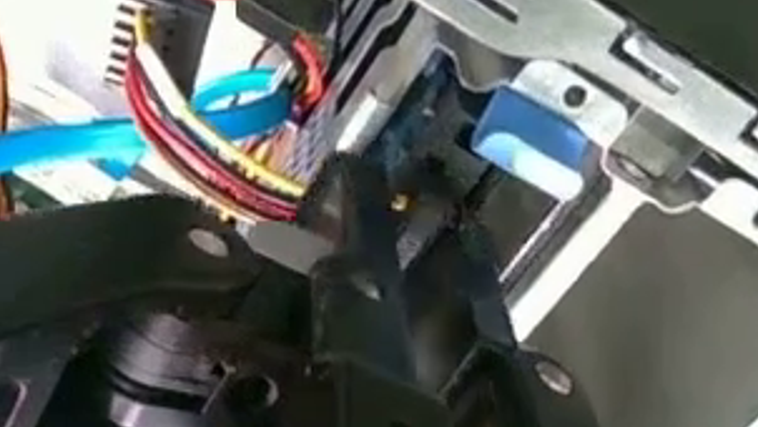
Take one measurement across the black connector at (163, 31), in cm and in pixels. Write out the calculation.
True span ≈ 1.4 cm
Edges: (117, 23), (206, 39)
Apparent span = √((206 − 117)² + (39 − 23)²) = 90 px
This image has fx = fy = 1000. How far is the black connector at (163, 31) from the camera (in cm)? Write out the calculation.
Distance = focal length × true span ÷ apparent span = 1000 × 1.4 ÷ 90 = 15.6 cm
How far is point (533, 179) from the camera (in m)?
0.144
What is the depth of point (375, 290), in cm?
12.5
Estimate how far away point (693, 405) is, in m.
0.209
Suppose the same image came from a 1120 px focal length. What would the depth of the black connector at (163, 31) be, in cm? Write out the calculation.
Distance = focal length × true span ÷ apparent span = 1120 × 1.4 ÷ 90 = 17.4 cm
